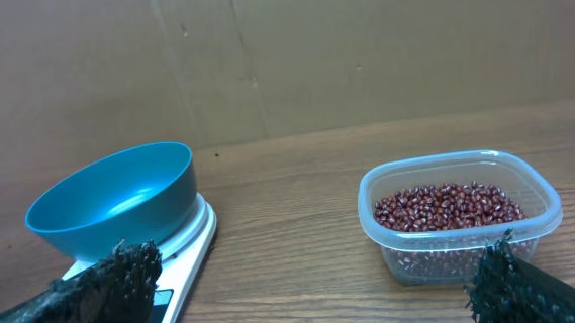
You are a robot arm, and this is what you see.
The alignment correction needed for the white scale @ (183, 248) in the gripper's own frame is 15.1 centimeters to the left and 18.2 centimeters down.
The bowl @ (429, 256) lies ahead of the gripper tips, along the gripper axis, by 12.3 centimeters.
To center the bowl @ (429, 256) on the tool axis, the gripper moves 8.4 centimeters to the right and 11.5 centimeters down.
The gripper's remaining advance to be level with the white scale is 20.3 centimeters.
